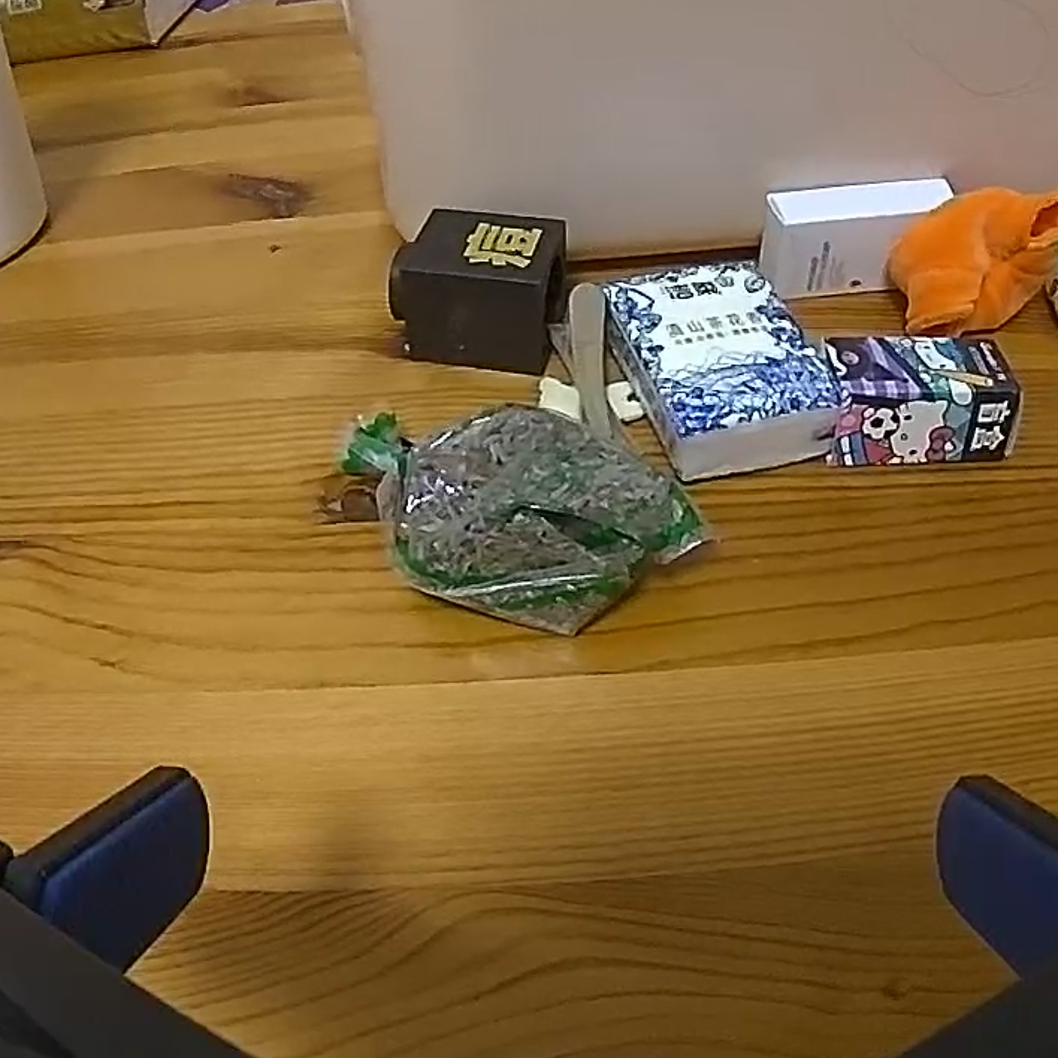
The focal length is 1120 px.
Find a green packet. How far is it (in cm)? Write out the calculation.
Location: (523, 520)
Opposite edges: (487, 612), (551, 413)
Size in pixels = √((551 - 487)² + (612 - 413)²) = 209 px
Real size ≈ 4.5 cm
Distance = focal length × real size / size in pixels = 1120 × 4.5 / 209 = 24.1 cm
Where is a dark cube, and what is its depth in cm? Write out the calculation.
Location: (478, 289)
Opposite edges: (389, 281), (562, 299)
Size in pixels = √((562 - 389)² + (299 - 281)²) = 174 px
Real size ≈ 4.5 cm
Distance = focal length × real size / size in pixels = 1120 × 4.5 / 174 = 29.0 cm
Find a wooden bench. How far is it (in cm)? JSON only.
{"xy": [127, 498], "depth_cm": 26.4}
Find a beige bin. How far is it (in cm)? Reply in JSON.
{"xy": [770, 20], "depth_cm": 26.3}
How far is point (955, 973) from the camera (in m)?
0.18
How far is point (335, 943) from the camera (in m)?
0.19
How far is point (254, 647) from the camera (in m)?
0.23
